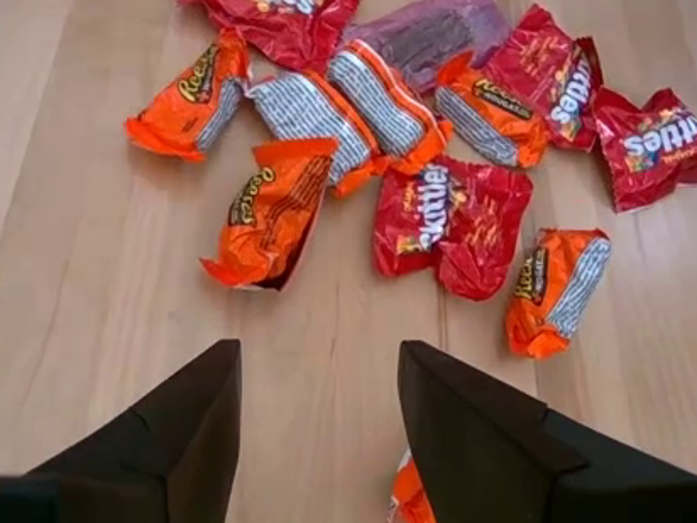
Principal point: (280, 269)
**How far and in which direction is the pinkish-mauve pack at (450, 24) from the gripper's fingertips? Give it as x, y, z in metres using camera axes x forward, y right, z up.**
(0.200, 0.087, 0.158)

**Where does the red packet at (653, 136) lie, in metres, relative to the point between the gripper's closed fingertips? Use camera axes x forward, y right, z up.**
(0.180, 0.189, 0.090)

